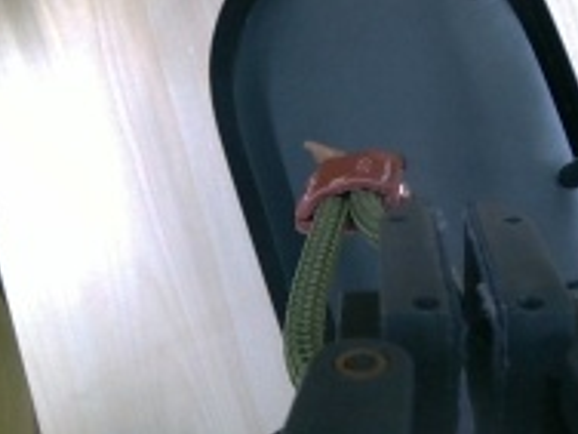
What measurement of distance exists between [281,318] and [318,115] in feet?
0.32

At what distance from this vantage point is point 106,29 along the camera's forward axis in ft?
1.13

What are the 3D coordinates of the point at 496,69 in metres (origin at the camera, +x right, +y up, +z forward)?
(0.097, 0.069, 0.300)

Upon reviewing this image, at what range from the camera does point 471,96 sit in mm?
303

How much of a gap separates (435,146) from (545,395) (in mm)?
240

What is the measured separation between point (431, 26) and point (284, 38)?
0.231 feet

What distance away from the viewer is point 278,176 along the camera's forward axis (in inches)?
12.67

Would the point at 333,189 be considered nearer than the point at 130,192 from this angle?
Yes

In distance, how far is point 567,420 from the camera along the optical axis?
0.07 metres

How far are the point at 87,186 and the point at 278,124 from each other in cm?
10.0

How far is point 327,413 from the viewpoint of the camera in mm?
64

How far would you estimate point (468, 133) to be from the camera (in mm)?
303

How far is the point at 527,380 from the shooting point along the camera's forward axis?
0.07m

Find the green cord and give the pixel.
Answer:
(318, 287)

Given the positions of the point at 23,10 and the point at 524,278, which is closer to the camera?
the point at 524,278

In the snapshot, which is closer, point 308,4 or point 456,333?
point 456,333

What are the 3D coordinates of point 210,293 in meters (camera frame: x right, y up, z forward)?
(-0.036, -0.037, 0.330)

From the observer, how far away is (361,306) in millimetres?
90
